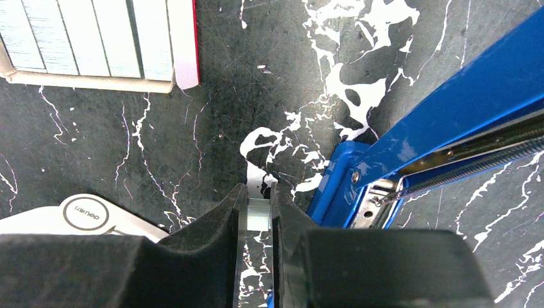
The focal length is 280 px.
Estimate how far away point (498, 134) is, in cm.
7.5
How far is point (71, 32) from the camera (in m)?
0.106
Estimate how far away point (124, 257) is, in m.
0.033
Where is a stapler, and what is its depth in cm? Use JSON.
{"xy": [449, 102], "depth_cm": 7.4}
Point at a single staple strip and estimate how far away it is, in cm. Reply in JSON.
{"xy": [258, 215], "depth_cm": 15.1}
